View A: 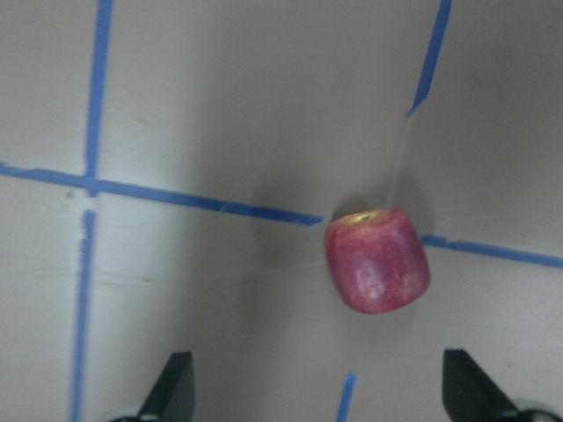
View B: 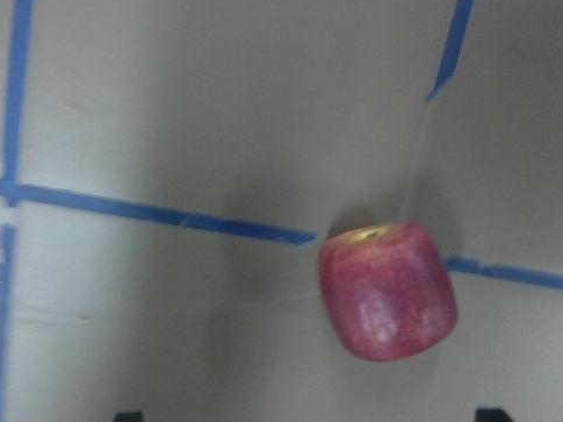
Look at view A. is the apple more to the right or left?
right

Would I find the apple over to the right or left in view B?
right

